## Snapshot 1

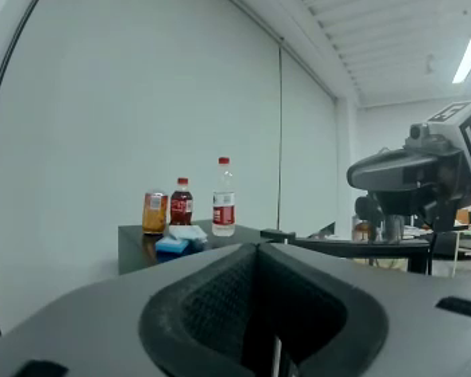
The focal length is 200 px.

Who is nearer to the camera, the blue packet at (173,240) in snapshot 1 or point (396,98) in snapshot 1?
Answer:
the blue packet at (173,240) in snapshot 1
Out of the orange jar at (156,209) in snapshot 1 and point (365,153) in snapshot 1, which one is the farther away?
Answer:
point (365,153) in snapshot 1
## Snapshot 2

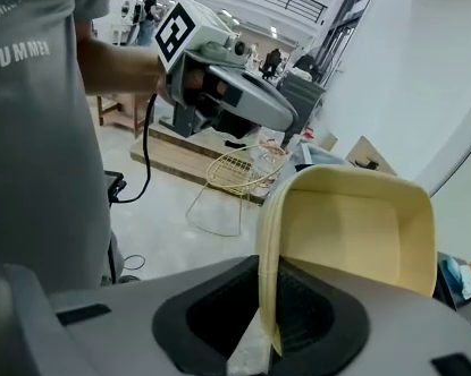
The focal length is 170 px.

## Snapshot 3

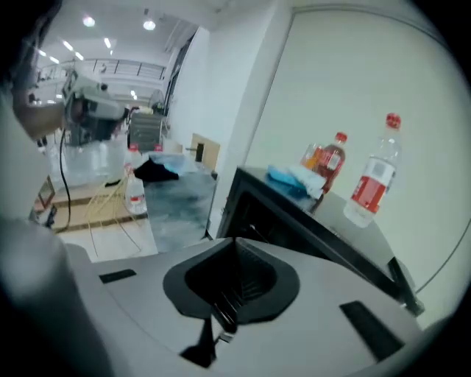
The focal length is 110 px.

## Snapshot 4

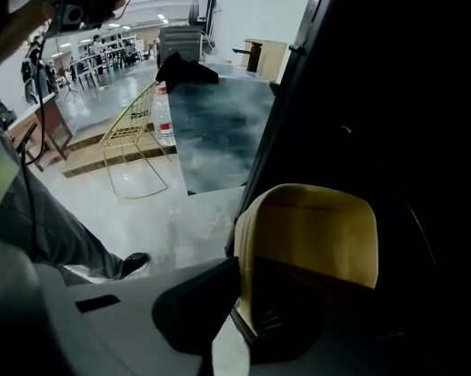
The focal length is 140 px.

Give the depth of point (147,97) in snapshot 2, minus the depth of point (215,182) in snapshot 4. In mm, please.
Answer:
646 millimetres
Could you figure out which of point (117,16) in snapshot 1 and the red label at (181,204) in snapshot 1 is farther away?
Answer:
point (117,16) in snapshot 1
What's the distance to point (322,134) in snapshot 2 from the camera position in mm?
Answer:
approx. 1720 millimetres
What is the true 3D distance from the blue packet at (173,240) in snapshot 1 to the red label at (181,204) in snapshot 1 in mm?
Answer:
approx. 120 millimetres
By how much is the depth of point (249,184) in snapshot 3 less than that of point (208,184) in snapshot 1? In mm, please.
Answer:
944 millimetres
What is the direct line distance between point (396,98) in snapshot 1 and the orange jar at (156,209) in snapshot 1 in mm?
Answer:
approx. 4356 millimetres
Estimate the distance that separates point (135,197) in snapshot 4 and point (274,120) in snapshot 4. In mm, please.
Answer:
approx. 1193 millimetres
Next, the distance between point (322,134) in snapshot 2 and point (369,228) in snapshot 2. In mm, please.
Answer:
approx. 1915 millimetres
